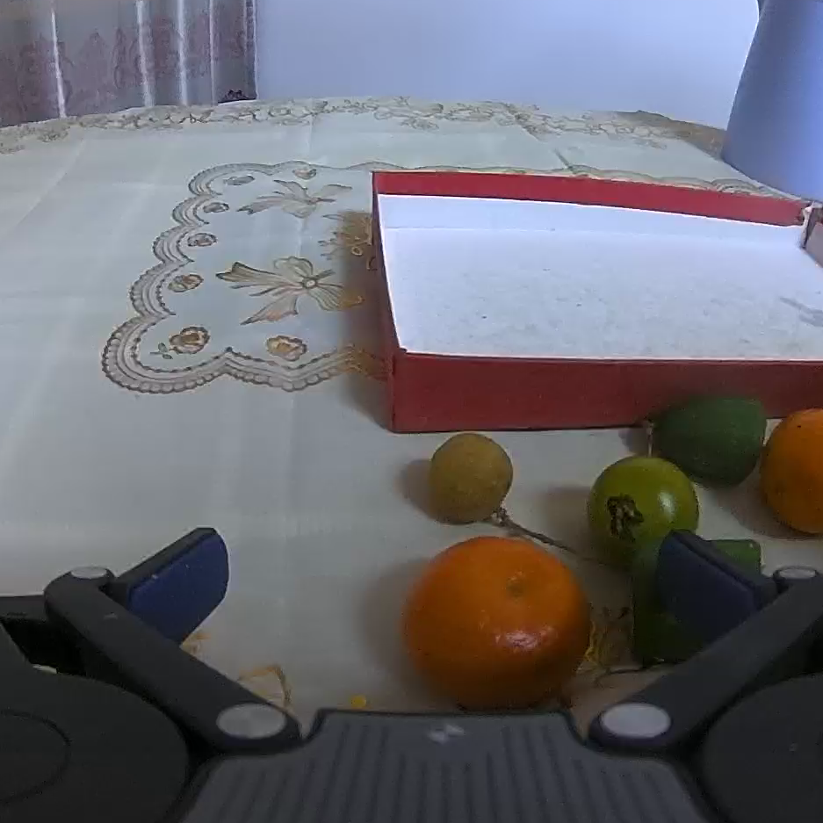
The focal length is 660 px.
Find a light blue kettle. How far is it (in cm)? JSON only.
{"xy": [815, 81], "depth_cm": 50.5}
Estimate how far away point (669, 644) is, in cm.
15.0
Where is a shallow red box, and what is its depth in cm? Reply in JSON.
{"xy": [675, 394], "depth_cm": 23.5}
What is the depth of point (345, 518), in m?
0.199
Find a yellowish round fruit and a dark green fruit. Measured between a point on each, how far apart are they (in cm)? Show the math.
Yellowish round fruit: at (471, 478), depth ≈ 19.2 cm
Dark green fruit: at (713, 435), depth ≈ 21.7 cm
Difference in the image plane ≈ 8.7 cm
Depth difference = 21.7 − 19.2 = 2.5 cm
Distance = √(difference in the image plane² + depth difference²) = √(8.7² + 2.5²) = 9.1 cm
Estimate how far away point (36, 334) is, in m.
0.267
